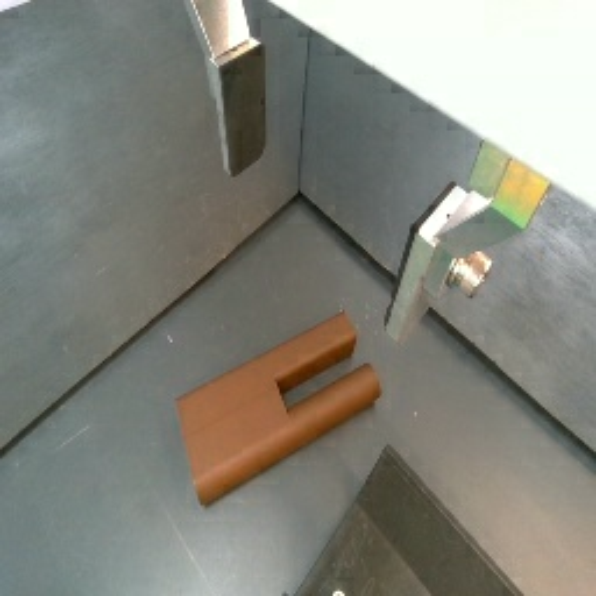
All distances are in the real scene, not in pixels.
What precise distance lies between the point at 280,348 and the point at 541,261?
0.218 metres

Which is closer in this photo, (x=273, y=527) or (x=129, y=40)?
(x=273, y=527)

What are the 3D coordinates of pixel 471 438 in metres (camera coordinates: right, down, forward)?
(0.143, 0.083, 0.288)

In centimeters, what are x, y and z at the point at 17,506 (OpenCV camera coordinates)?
(-20.0, 11.3, 26.5)

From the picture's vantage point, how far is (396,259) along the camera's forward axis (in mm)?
353

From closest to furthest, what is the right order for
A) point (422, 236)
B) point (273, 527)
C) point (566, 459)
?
1. point (422, 236)
2. point (273, 527)
3. point (566, 459)

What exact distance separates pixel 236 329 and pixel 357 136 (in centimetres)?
19.4

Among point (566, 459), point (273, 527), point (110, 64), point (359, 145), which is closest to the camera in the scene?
point (273, 527)

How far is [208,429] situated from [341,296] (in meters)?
0.157

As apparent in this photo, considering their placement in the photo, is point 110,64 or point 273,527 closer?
point 273,527

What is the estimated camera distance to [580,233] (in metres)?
0.281

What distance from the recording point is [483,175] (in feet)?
0.327

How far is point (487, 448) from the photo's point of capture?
0.285 m

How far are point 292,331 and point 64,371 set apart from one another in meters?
0.192

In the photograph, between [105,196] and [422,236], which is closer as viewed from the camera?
[422,236]

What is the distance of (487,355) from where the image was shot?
0.311m

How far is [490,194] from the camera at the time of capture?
100mm

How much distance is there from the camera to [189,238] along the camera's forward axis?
1.136 ft

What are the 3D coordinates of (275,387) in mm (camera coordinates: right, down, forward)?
(-12, 50, 283)

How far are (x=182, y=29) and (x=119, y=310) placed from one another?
20.1 cm

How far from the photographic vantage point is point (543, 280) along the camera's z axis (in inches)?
11.51

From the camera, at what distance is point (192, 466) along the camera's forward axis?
254 mm

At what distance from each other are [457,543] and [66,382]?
0.996 ft
